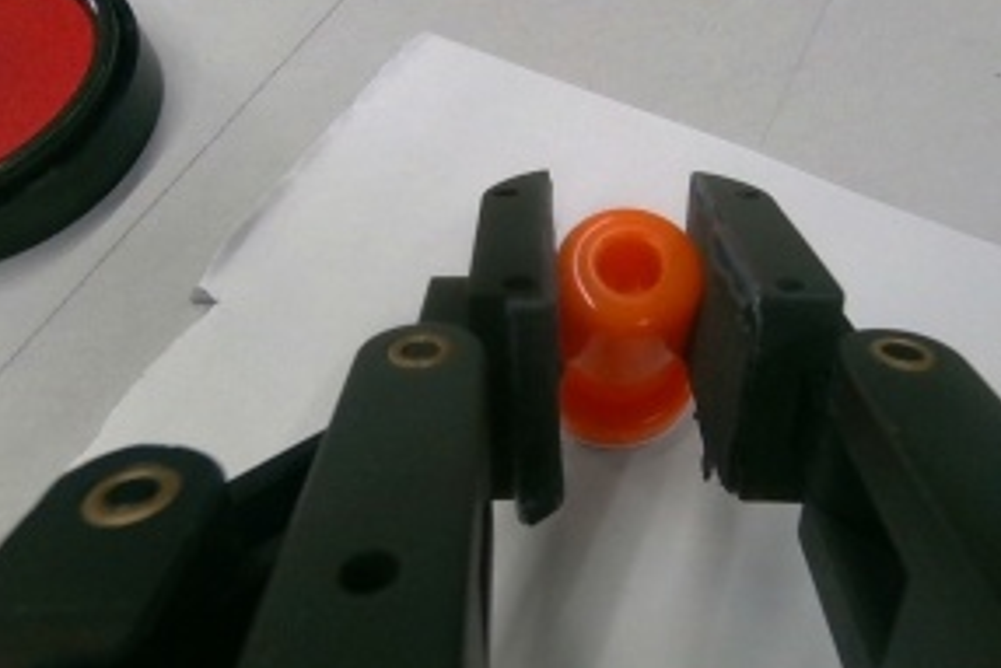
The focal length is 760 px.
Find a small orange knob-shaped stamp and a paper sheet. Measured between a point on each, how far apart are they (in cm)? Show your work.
Small orange knob-shaped stamp: pixel (624, 257), depth ≈ 10.1 cm
Paper sheet: pixel (663, 638), depth ≈ 9.8 cm
Gap across the image ≈ 5.0 cm
Depth gap = 10.1 - 9.8 = 0.3 cm
Straight-line distance = sqrt(gap across the image^2 + depth gap^2) = sqrt(5.0^2 + 0.3^2) = 5.0 cm
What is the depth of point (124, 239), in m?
0.13
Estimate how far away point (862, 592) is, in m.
0.07
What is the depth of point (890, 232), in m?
0.13
